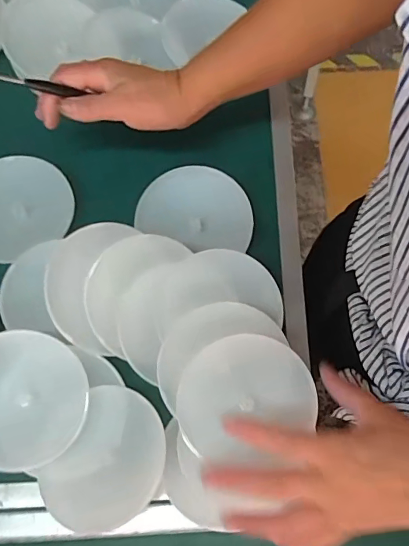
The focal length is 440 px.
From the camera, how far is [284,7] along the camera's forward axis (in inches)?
13.67

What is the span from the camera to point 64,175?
1.585 feet

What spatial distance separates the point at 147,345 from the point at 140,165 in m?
0.204

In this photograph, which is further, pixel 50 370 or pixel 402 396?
pixel 50 370

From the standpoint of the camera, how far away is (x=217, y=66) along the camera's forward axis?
0.386 m

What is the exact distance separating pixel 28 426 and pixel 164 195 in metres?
0.245

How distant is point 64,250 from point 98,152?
0.472ft

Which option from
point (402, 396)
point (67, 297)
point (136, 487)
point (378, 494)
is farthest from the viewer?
point (67, 297)

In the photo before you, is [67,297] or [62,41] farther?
[62,41]

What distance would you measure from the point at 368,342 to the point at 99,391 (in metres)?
0.226

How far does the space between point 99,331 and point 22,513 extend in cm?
17.0

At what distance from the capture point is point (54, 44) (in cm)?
53.8

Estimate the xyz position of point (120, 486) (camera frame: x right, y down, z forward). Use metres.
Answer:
(-0.067, 0.173, 0.348)

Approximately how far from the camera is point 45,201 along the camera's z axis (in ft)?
1.555

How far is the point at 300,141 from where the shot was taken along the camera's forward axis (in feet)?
4.778

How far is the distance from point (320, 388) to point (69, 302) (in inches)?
8.75

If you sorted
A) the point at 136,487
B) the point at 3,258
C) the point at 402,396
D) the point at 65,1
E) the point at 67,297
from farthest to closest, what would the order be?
the point at 65,1
the point at 3,258
the point at 67,297
the point at 136,487
the point at 402,396

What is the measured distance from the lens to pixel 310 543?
26.3 cm

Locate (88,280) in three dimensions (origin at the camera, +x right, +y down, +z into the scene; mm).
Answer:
(-96, 9, 390)

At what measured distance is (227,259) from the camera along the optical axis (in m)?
0.400

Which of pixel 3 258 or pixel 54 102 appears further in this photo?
pixel 3 258

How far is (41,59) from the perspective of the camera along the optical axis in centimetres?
53.9

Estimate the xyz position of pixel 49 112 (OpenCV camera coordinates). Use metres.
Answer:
(-0.128, -0.132, 0.412)
